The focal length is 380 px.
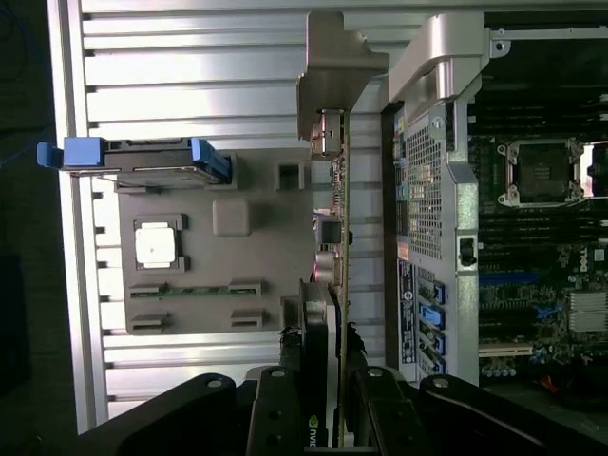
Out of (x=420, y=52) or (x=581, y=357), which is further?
(x=581, y=357)

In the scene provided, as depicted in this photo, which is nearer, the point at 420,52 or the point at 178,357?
the point at 420,52

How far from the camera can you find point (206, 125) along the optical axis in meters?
0.42

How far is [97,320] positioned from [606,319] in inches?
22.95

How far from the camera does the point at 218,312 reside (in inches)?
16.76

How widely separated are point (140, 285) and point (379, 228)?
10.88 inches

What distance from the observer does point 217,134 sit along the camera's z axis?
1.386ft

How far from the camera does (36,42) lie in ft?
4.10

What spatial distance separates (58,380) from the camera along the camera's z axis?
1297 millimetres

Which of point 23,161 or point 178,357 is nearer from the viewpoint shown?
point 178,357

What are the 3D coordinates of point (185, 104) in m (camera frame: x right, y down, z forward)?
(-0.133, -0.144, 0.421)

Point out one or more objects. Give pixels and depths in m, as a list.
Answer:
- gpu (331, 237): 0.144 m
- tray (218, 285): 0.425 m

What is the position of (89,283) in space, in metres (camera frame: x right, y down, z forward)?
(-0.246, 0.059, 0.427)

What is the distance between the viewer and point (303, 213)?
0.42 metres

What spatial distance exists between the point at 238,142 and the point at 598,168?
0.41 meters

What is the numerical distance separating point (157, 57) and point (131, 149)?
206mm

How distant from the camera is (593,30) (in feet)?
0.85

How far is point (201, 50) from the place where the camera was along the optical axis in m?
0.42
